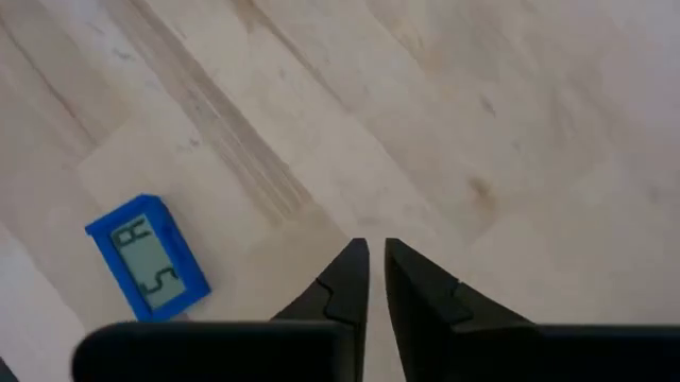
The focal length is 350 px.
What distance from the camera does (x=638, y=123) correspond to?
0.634 ft

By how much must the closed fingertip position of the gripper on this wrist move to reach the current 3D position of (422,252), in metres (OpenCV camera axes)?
(0.033, 0.014, 0.077)

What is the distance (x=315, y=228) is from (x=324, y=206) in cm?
1.3

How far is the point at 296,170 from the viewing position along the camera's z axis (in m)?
0.19

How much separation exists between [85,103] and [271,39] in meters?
0.11

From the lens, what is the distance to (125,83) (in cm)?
19.3

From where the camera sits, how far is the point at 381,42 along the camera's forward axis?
19.6 centimetres

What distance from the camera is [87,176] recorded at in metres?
0.19

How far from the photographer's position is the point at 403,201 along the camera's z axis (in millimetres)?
189

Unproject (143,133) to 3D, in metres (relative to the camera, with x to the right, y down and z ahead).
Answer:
(-0.110, -0.033, 0.191)

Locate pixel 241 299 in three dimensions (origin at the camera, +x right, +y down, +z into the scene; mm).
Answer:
(-53, 57, 184)

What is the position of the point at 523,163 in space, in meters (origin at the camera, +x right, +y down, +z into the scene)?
(0.101, -0.016, 0.191)

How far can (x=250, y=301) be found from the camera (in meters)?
0.18

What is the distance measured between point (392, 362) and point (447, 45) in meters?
0.18

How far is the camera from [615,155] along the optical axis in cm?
19.2

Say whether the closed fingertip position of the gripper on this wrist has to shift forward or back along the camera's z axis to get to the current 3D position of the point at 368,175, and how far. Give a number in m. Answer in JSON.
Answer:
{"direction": "forward", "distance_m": 0.081}

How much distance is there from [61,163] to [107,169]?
0.087ft

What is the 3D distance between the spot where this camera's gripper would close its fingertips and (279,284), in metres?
0.09

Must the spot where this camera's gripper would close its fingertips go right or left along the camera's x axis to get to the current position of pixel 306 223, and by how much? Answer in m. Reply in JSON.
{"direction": "left", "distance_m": 0.030}

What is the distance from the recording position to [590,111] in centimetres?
19.4

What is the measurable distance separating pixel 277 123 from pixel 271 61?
1.44 inches

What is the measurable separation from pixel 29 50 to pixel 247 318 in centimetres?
19.6
